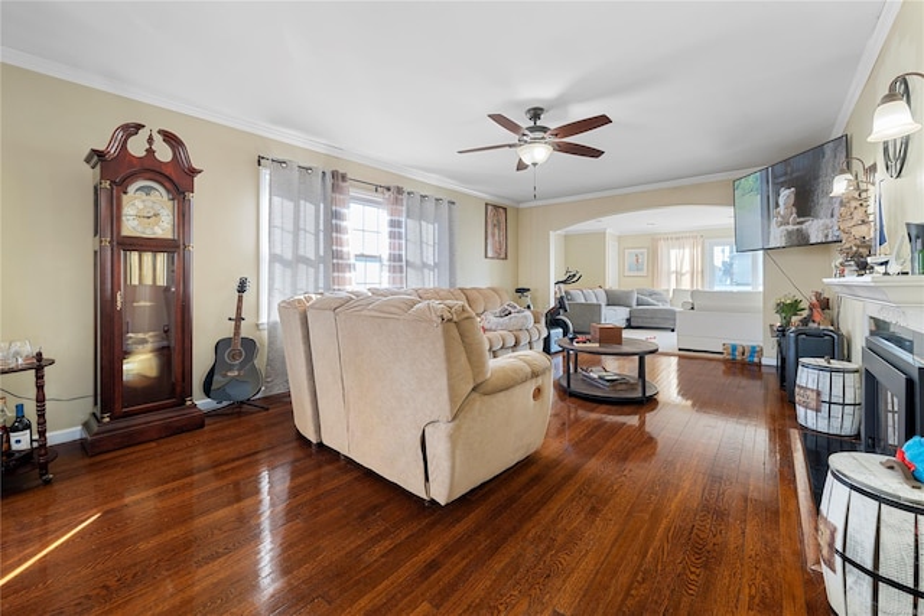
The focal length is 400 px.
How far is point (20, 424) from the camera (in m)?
2.252
